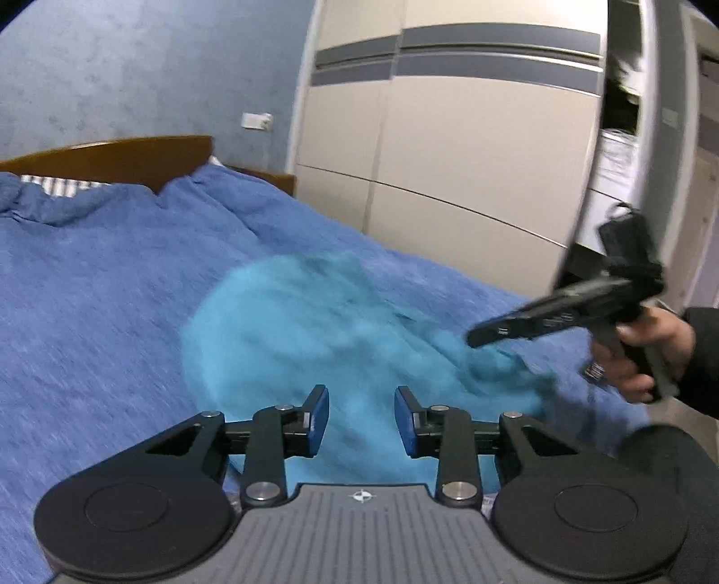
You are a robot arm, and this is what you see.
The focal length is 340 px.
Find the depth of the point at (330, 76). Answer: 5.4 feet
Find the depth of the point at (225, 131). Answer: 5.6 feet
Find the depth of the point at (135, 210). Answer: 3.5 feet
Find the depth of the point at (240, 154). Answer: 6.1 feet
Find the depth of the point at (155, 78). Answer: 4.1 feet
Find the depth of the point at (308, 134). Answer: 6.2 feet
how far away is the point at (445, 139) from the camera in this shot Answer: 4.2 feet
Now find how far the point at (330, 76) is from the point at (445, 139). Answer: 3.1 feet
